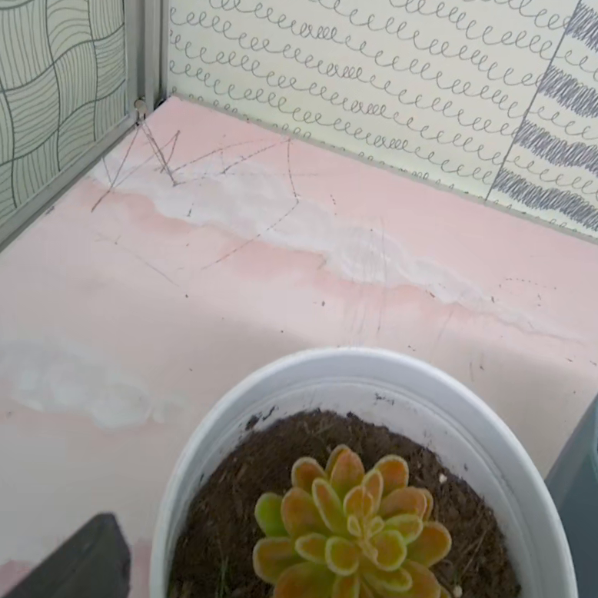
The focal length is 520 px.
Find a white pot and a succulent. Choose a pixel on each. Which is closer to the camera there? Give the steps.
White pot: at (378, 385), depth ≈ 21.9 cm
Succulent: at (347, 549), depth ≈ 15.5 cm
Depths: 15.5 < 21.9
Answer: succulent
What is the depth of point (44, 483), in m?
0.252
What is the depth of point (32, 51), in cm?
39.7
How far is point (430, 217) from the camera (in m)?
0.512
